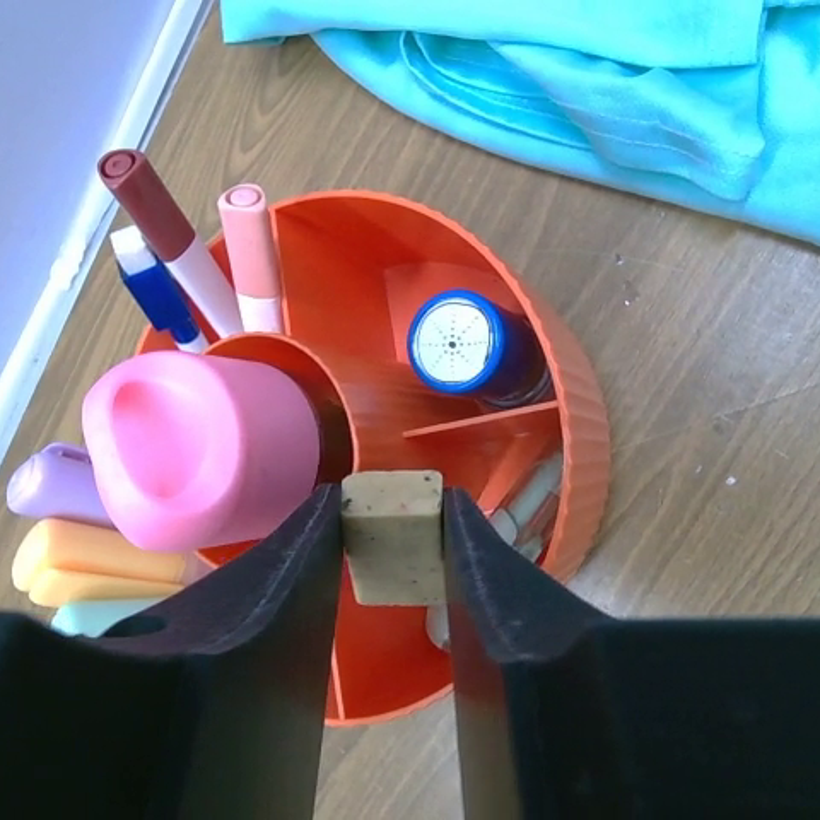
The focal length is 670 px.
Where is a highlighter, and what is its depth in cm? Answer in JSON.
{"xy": [243, 209], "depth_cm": 16.5}
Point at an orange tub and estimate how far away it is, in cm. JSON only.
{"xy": [366, 255], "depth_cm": 23.0}
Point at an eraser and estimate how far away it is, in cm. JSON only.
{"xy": [392, 511], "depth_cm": 13.7}
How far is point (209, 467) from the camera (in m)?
0.129
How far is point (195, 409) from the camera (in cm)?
13.1
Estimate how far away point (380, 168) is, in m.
0.292
